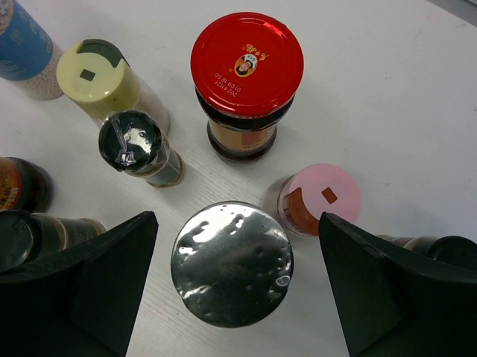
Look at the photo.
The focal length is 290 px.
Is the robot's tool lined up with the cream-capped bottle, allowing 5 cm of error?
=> no
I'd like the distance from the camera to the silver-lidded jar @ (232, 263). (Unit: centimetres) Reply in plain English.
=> The depth is 13.0 cm.
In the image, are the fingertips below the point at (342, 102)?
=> Yes.
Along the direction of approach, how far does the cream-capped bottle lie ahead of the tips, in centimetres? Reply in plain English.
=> Still 9.8 cm.
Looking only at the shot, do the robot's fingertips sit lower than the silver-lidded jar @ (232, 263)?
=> No.
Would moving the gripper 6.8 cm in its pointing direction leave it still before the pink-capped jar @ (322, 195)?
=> no
